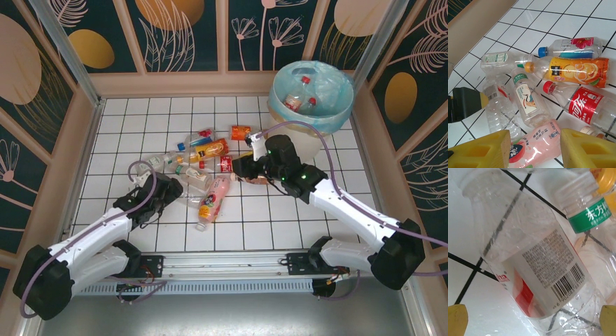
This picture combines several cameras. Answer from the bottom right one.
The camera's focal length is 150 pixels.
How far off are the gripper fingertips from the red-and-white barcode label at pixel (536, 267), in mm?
~27 millimeters
